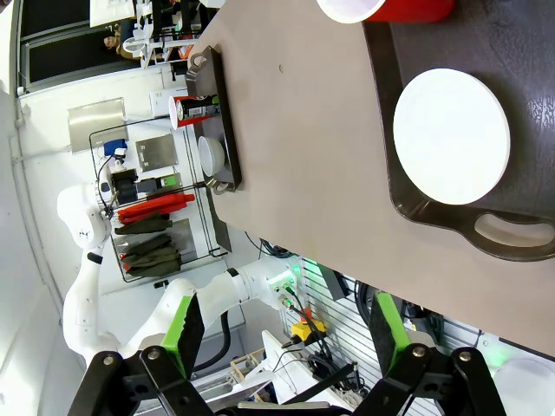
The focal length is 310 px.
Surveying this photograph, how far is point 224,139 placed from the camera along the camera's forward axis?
0.815 meters

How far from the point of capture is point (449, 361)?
8.7cm

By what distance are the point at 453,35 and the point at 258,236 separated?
64.6 centimetres

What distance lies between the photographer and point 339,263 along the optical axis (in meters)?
0.514

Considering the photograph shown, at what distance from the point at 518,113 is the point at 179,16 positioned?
332.7cm

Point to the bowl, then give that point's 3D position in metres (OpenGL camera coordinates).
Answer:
[450, 137], at (0.136, 0.063, -0.224)

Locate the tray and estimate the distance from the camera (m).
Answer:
[530, 52], 0.173 m

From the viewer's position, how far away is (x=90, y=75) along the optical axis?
11.449 ft

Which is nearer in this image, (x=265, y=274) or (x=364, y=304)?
(x=364, y=304)

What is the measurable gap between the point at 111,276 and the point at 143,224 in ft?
3.081

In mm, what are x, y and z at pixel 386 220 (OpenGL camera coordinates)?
(136, -7, -393)

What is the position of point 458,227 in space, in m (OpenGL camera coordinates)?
(0.171, -0.012, -0.272)

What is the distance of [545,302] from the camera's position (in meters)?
0.215

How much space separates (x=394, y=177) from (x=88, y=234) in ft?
2.412

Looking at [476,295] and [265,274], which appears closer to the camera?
[476,295]

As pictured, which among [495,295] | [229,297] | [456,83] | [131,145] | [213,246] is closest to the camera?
[456,83]

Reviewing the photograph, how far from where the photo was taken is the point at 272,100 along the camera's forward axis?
56.0 cm

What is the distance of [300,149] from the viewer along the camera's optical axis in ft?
1.713

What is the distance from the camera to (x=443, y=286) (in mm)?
331
